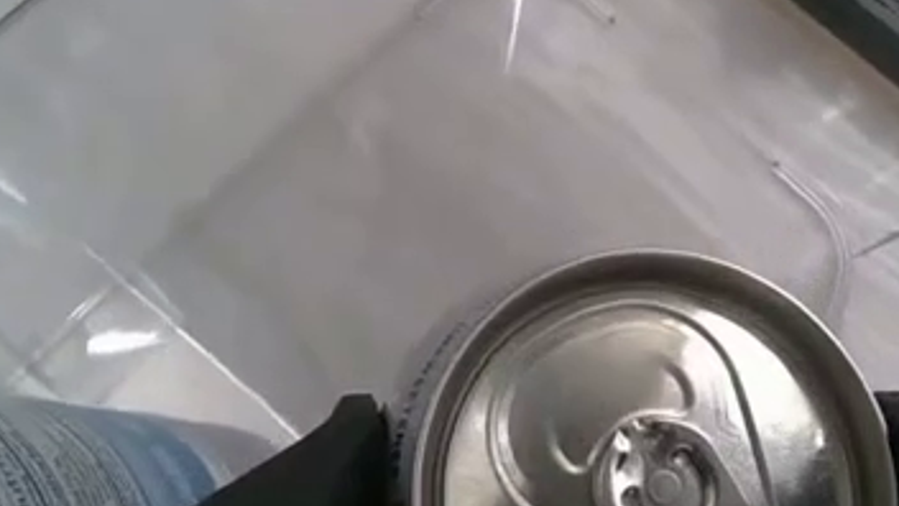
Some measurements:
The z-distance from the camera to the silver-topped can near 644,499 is 8.6 centimeters.
